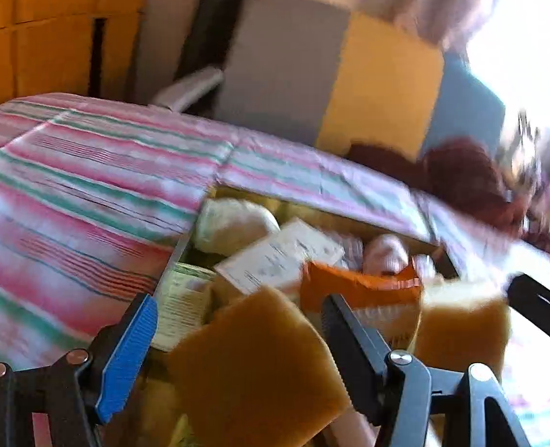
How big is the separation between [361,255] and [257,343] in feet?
0.60

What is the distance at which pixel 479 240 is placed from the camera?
46.3cm

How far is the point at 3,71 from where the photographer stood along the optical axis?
0.41 metres

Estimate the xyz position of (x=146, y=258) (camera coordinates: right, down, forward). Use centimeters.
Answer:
(-10.8, 3.1, 23.4)

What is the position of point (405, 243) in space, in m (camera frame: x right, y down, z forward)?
(0.136, 0.021, 0.287)

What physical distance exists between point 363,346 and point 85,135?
438mm

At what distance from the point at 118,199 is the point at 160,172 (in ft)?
0.24

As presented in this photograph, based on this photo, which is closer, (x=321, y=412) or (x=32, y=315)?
(x=321, y=412)

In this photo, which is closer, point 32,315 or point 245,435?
point 245,435

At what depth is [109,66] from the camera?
872 millimetres

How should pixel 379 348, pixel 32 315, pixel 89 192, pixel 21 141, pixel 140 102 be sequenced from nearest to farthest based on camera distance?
pixel 379 348, pixel 32 315, pixel 89 192, pixel 21 141, pixel 140 102

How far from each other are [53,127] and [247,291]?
41.6 cm

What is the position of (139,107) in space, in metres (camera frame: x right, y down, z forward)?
(-0.244, -0.213, 0.473)

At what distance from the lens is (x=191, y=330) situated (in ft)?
0.54

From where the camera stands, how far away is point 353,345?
0.09 m

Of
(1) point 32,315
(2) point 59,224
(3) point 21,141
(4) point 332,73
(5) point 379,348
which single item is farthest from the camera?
(4) point 332,73

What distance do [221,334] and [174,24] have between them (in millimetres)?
1311

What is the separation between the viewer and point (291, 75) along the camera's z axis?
87.5 cm

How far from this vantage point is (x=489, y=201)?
0.48 meters

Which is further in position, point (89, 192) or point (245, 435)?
point (89, 192)

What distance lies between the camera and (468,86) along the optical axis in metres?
0.84

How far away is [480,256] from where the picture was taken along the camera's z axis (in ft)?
1.37

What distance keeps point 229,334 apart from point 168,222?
189 millimetres
